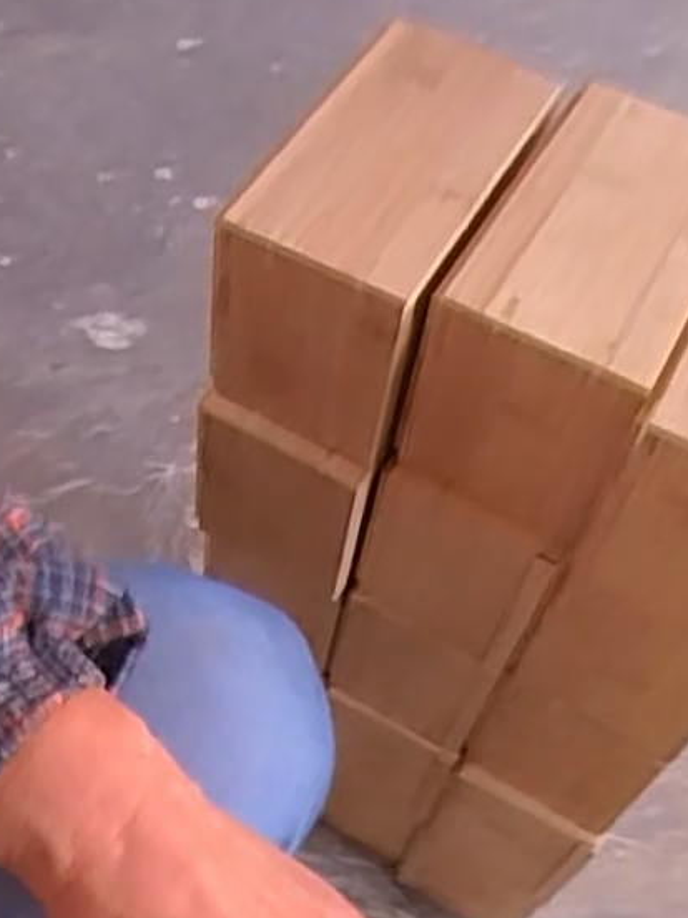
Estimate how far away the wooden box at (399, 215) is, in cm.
49.8
